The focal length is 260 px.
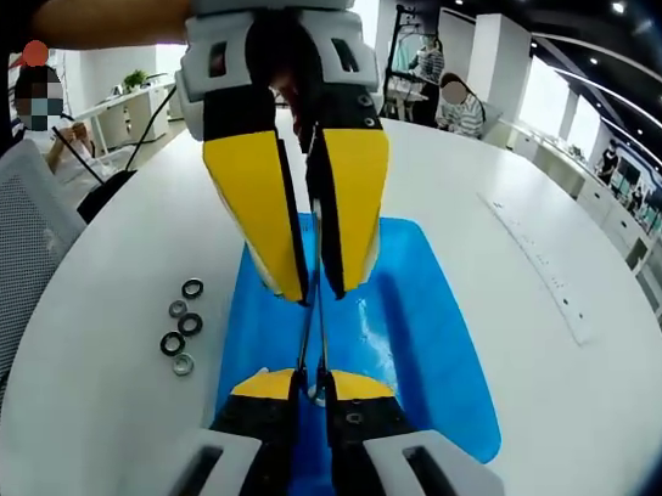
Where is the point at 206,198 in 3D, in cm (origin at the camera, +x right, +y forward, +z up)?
(-14.6, 27.6, 6.0)

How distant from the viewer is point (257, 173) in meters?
0.064

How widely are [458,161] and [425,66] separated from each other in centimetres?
156.8

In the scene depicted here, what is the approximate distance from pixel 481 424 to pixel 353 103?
145 millimetres

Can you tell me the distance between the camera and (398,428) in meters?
0.061

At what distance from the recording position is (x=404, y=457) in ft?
0.164

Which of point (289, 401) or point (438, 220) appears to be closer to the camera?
point (289, 401)

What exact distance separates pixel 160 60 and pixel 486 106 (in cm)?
463.3

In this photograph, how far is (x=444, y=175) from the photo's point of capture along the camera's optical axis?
0.415 metres

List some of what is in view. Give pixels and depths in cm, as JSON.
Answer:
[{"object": "container", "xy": [410, 311], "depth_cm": 17.5}, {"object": "washers", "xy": [181, 325], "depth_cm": 15.4}]

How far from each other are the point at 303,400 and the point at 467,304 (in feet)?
0.526

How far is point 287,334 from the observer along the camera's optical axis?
162 mm

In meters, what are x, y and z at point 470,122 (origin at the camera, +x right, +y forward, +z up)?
(1.141, 1.688, 1.021)

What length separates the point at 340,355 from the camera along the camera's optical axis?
15.5cm

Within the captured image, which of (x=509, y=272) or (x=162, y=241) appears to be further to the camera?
(x=509, y=272)

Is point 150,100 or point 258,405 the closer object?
point 258,405

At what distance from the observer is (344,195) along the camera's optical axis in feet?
0.223

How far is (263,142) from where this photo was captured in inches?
2.57
